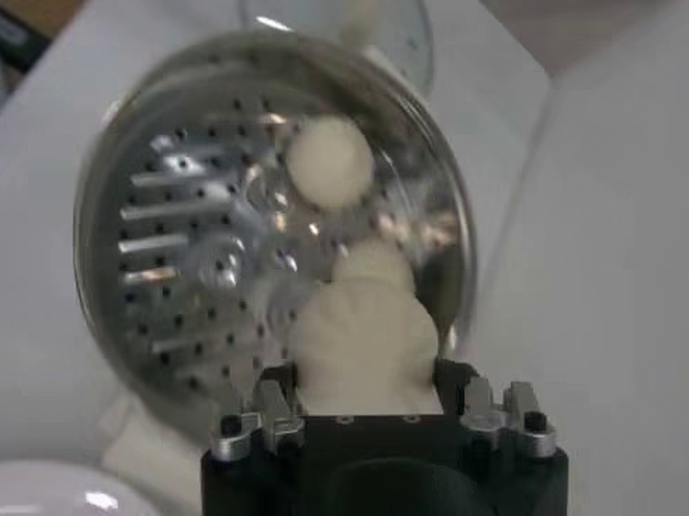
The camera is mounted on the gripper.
Query: distance camera the surface at (x=237, y=147)
Measure in mm.
Result: 371
Query: Of the two, the surface at (x=547, y=107) and the surface at (x=678, y=321), which is closest to the camera?
Result: surface at (x=678, y=321)
Query: Depth reading at the surface at (x=148, y=435) (mm)?
Result: 280
Query: Who's farther from the camera here, the surface at (x=263, y=132) or the surface at (x=657, y=150)?
Result: surface at (x=657, y=150)
Query: What's the z-distance of the surface at (x=397, y=488) from the camera (mm)?
Result: 127
Query: Distance, the surface at (x=657, y=150) to the surface at (x=237, y=147) (mm)?
Result: 503
